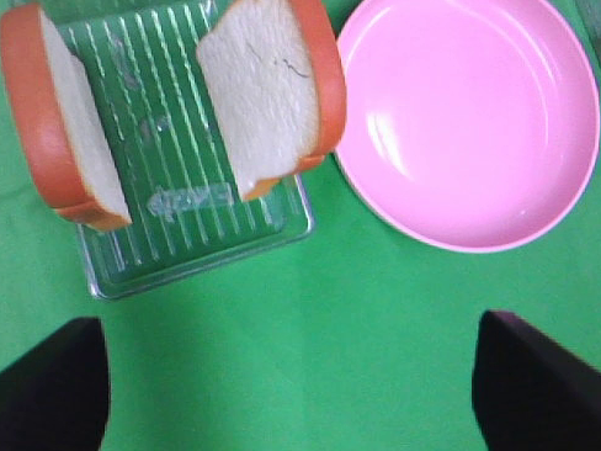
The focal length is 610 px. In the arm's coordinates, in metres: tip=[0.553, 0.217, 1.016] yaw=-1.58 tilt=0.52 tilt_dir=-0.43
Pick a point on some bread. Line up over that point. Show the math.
Bread: at (269, 58)
Spot straight below the gripper: (181, 292)
Error right in the image ≈ 0.035 m
Error up in the image ≈ 0.126 m
Image right, in the arm's axes = (cos(yaw), sin(yaw)) = (cos(-1.58), sin(-1.58)) = (-0.009, -1.000)
Image up, in the arm's axes = (-sin(yaw), cos(yaw)) = (1.000, -0.009)
Move = error right × image right + error up × image up = 0.035 × (-0.009, -1.000) + 0.126 × (1.000, -0.009) = (0.126, -0.036) m
Goal = tip + move = (0.553, 0.217) + (0.126, -0.036) = (0.679, 0.181) m
Distance to move = √(0.126² + (-0.036)²) = 0.131 m
Lined up already (within 0.02 m)? 0.131 ≥ 0.02, so no
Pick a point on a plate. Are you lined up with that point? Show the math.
Plate: at (468, 147)
Spot straight below the gripper: (181, 292)
Error right in the image ≈ 0.206 m
Error up in the image ≈ 0.107 m
Image right, in the arm's axes = (cos(yaw), sin(yaw)) = (cos(-1.58), sin(-1.58)) = (-0.009, -1.000)
Image up, in the arm's axes = (-sin(yaw), cos(yaw)) = (1.000, -0.009)
Move = error right × image right + error up × image up = 0.206 × (-0.009, -1.000) + 0.107 × (1.000, -0.009) = (0.105, -0.207) m
Goal = tip + move = (0.553, 0.217) + (0.105, -0.207) = (0.658, 0.010) m
Distance to move = √(0.105² + (-0.207)²) = 0.232 m
Lined up (within 0.02 m)? 0.232 ≥ 0.02, so no
